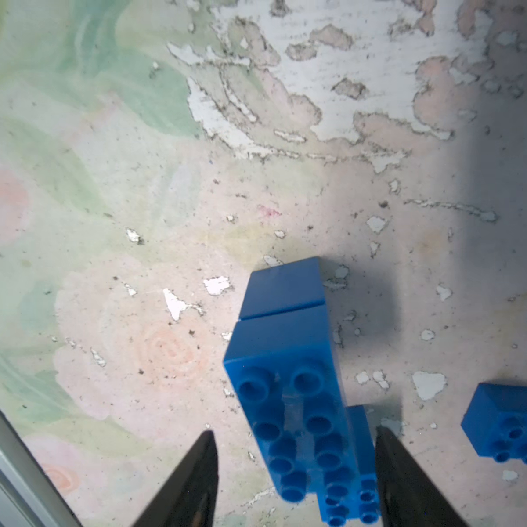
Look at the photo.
Q: my fingertips and the blue brick located at (508, 420): how far apart?
A) 2.5in
B) 1.3in
C) 4.8in
D) 9.4in
A: C
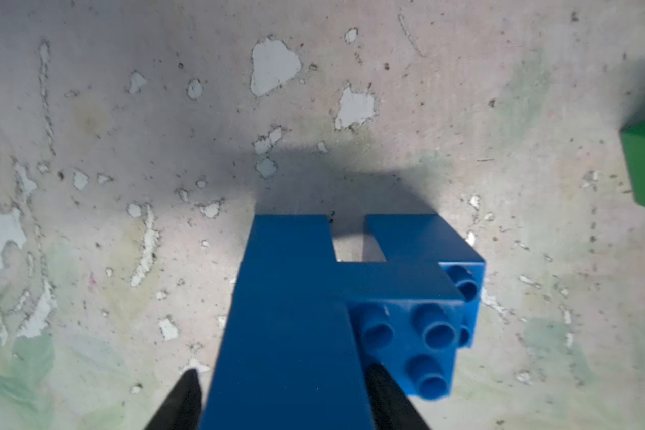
Q: my fingertips and the blue lego assembly: how far apart in inches?
A: 0.9in
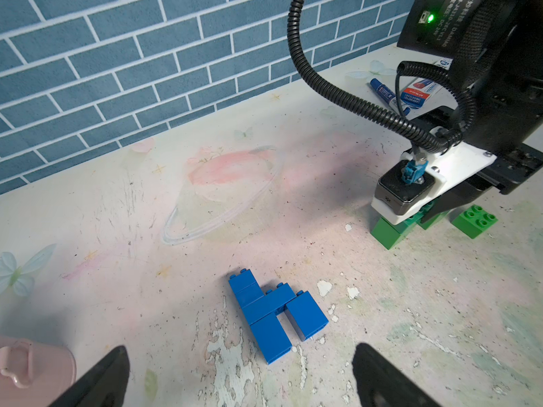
Q: my fingertips and the green lego brick located at (473, 222): how far apart?
A) 14.8in
B) 50.3in
C) 27.3in
A: A
